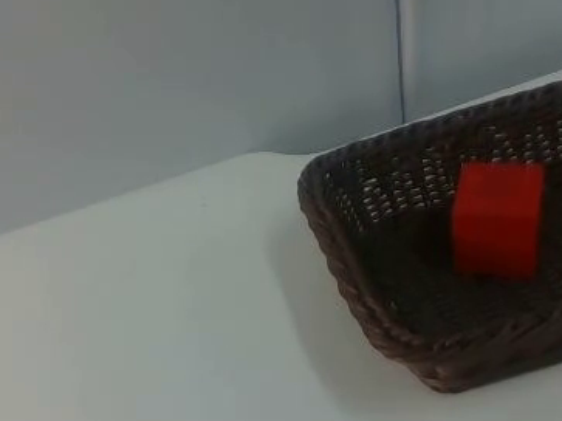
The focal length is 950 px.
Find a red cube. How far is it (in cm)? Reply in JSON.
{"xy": [496, 217], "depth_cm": 55.3}
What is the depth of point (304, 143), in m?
0.76
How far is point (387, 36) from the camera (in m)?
0.71
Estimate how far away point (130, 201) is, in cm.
72.5
